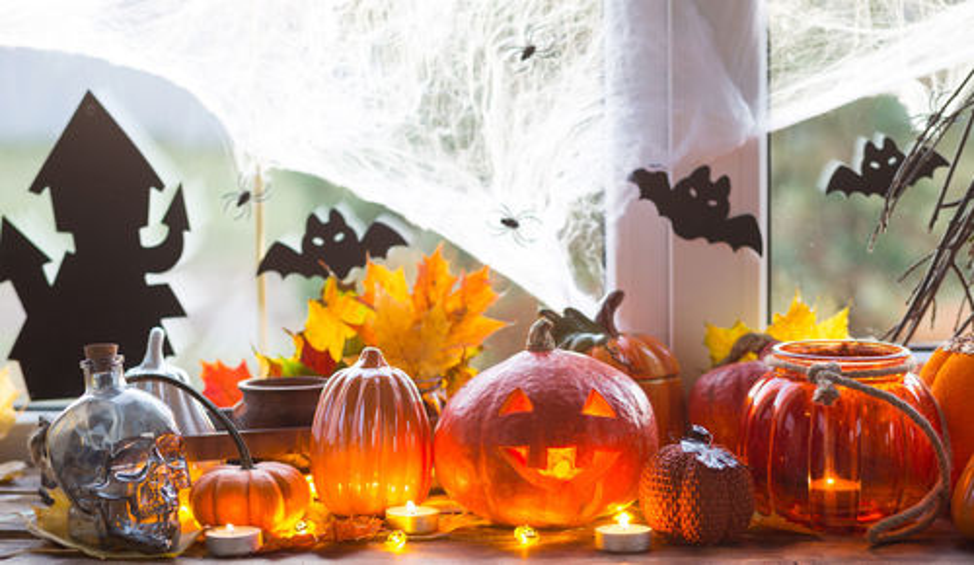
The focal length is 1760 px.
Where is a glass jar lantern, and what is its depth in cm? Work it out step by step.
Position in the image: (838, 437)
Edge pixels: (739, 447), (939, 427)
Apparent span = sqrt((939 - 739)^2 + (447 - 427)^2) = 201 px
Real span ≈ 14.0 cm
Distance from the camera = focal length * real span / apparent span = 1760 * 14.0 / 201 = 122.6 cm
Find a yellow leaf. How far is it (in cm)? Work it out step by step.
Position in the image: (429, 318)
Edge pixels: (371, 316), (503, 324)
Apparent span = sqrt((503 - 371)^2 + (324 - 316)^2) = 132 px
Real span ≈ 10.3 cm
Distance from the camera = focal length * real span / apparent span = 1760 * 10.3 / 132 = 137.3 cm
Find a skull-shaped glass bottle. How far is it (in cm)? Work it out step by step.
Position in the image: (117, 460)
Edge pixels: (92, 345), (141, 550)
Apparent span = sqrt((141 - 92)^2 + (550 - 345)^2) = 211 px
Real span ≈ 14.2 cm
Distance from the camera = focal length * real span / apparent span = 1760 * 14.2 / 211 = 118.4 cm
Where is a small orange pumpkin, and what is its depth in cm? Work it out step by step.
Position in the image: (244, 482)
Edge pixels: (139, 376), (289, 528)
Apparent span = sqrt((289 - 139)^2 + (528 - 376)^2) = 214 px
Real span ≈ 14.6 cm
Distance from the camera = focal length * real span / apparent span = 1760 * 14.6 / 214 = 120.1 cm
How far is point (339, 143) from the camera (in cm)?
146.8
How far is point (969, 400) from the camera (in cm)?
126.1
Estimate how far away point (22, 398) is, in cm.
148.2
